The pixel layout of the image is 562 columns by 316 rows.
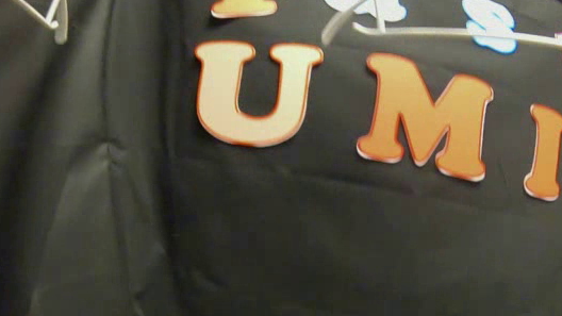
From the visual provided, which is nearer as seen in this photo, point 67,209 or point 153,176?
point 67,209

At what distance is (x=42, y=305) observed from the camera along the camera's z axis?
52.7 centimetres

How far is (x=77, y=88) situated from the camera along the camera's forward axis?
28.48 inches

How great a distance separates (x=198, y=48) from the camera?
33.96 inches

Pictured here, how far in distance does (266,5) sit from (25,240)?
879 millimetres

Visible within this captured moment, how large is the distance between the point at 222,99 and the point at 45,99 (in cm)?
43.3

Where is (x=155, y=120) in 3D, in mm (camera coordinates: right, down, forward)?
(-337, -127, 894)

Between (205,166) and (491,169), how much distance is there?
2.435ft

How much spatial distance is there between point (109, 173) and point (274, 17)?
0.645 metres

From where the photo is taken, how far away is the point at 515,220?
0.760 m

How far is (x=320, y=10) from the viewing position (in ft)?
2.792

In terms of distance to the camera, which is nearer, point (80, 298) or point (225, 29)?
point (80, 298)

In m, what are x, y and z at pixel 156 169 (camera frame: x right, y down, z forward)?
(-0.336, 0.028, 0.888)

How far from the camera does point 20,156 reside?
1.764 feet

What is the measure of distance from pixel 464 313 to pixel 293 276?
519mm

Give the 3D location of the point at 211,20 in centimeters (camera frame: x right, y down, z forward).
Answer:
(-17.2, -44.2, 86.7)

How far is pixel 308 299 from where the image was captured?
80.3cm

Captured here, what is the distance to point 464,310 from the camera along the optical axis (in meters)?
0.766

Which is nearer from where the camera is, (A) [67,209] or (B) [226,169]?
(A) [67,209]

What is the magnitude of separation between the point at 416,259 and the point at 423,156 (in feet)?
0.943

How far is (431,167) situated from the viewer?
30.54 inches
